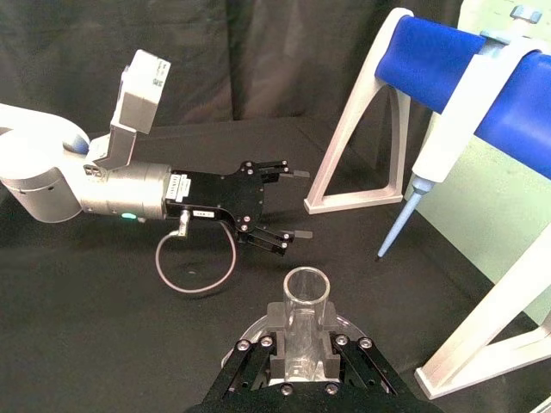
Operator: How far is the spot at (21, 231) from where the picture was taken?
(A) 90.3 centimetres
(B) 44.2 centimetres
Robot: B
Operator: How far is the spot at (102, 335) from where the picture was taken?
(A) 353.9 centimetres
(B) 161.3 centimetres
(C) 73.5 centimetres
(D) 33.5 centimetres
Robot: D
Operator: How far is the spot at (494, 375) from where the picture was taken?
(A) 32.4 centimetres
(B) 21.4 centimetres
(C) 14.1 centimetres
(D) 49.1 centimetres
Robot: A
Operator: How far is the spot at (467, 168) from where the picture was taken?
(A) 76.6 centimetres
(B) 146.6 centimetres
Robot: A
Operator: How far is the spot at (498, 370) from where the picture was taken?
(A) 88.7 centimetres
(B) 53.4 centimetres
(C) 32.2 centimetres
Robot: C
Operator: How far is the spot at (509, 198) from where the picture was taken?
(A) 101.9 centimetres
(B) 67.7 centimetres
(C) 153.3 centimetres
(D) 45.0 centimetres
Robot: B
